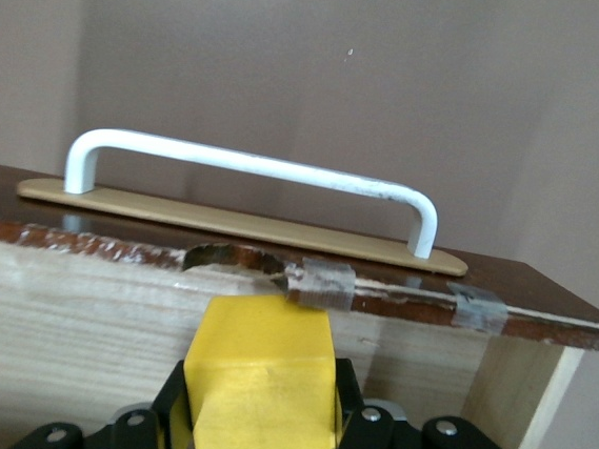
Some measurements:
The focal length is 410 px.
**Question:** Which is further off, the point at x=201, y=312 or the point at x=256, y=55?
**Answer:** the point at x=256, y=55

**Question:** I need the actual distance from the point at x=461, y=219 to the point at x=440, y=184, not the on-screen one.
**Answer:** 3.5 centimetres

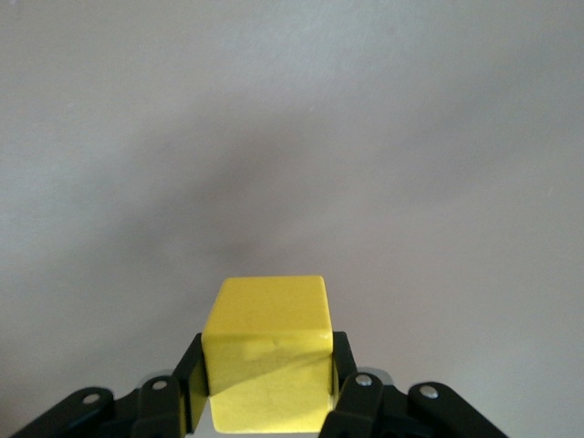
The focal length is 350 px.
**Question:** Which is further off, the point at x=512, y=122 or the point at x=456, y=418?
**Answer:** the point at x=512, y=122

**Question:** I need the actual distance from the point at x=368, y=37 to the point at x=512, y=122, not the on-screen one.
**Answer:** 14.2 centimetres

